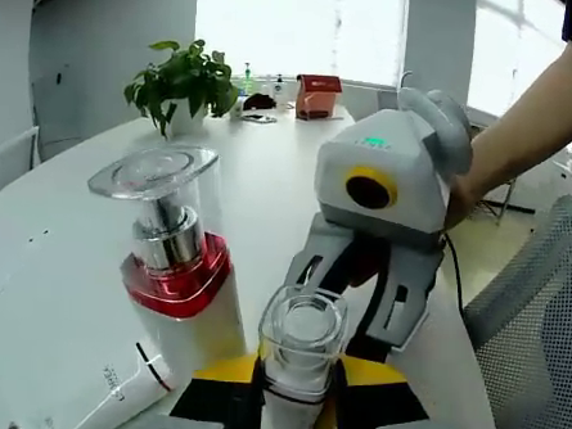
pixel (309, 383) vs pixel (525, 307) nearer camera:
pixel (309, 383)
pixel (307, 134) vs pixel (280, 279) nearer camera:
pixel (280, 279)
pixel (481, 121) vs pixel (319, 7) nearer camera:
pixel (319, 7)
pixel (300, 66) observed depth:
208.0 cm
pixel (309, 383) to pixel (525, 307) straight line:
23.4 cm
